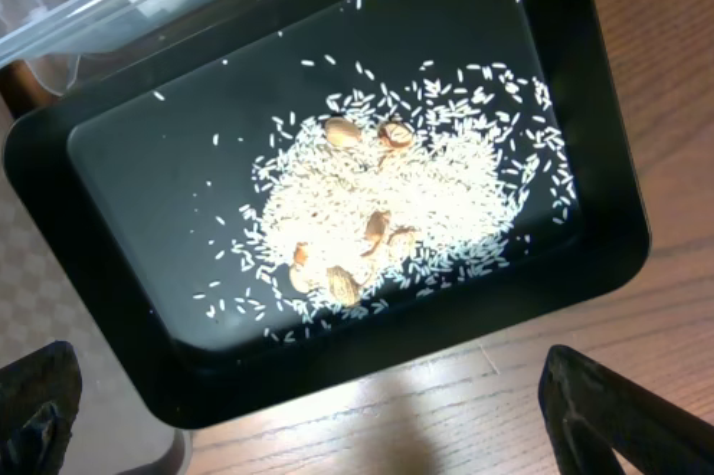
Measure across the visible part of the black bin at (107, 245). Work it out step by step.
True size ≈ 26.9 cm
Edge pixels: (59, 263), (611, 76)
Size in the image = sqrt((611 - 59)^2 + (263 - 76)^2) = 583 px
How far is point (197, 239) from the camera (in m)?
0.267
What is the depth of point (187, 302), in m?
0.280
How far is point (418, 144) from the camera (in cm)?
24.6
